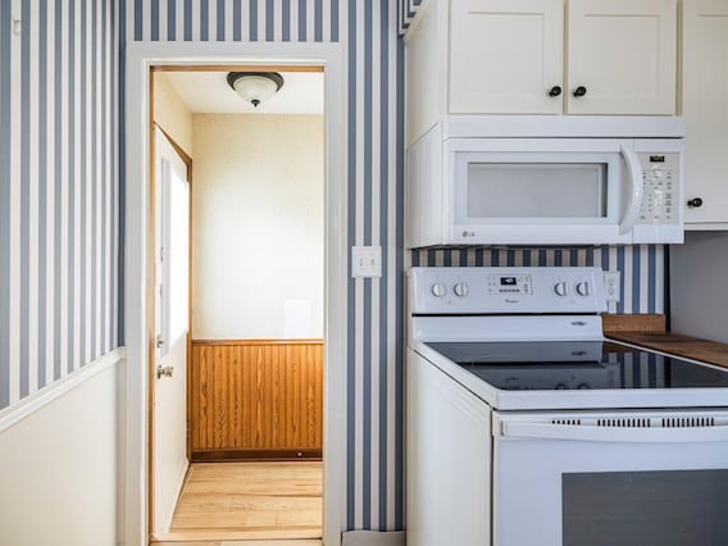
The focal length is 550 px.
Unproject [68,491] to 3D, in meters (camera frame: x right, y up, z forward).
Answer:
(-0.83, -0.61, 1.53)

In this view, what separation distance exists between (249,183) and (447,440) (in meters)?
2.62

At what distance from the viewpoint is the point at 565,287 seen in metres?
2.05

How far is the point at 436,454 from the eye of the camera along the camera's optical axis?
1674 millimetres

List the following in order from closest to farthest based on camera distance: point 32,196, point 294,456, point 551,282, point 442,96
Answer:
point 32,196
point 442,96
point 551,282
point 294,456

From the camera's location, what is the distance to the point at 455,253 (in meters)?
2.12

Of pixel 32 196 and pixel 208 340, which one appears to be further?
pixel 208 340

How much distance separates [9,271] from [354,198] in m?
1.23

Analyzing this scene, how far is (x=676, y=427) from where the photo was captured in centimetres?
120

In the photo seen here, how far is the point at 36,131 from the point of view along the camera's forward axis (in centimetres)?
133

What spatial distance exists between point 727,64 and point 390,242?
1259 millimetres

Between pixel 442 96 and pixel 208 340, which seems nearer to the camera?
pixel 442 96

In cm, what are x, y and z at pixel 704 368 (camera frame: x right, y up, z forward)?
(91, -26, 149)

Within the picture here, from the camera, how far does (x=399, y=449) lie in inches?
85.0

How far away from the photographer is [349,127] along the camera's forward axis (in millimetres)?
2128

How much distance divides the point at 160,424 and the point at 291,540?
0.77m

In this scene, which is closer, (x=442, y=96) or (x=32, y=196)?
(x=32, y=196)

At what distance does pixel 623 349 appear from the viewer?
181 centimetres

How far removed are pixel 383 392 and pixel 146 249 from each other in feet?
3.51

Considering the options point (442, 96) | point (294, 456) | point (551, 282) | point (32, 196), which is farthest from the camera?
point (294, 456)

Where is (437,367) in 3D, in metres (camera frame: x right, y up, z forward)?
(0.22, -0.29, 1.67)

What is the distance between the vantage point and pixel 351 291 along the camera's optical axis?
7.00 ft

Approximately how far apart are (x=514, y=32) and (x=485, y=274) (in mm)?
819
